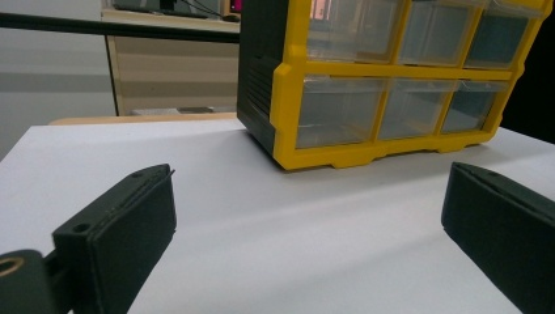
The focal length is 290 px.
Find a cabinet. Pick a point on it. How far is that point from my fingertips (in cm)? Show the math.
Where the fingertips would meet: at (301, 176), depth: about 11.4 cm
Cabinet: at (393, 98), depth: about 34.6 cm
Forward = object depth - fingertip depth = 34.6 - 11.4 = 23.2 cm
Right of the fingertips: about 13.1 cm
Down from the fingertips: about -7.9 cm
Total distance = sqrt(forward^2 + right^2 + down^2) = sqrt(23.2^2 + 13.1^2 + (-7.9)^2) = 27.8 cm
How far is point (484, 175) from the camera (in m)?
0.081
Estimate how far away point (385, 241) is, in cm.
22.9
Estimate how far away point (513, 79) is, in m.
0.414
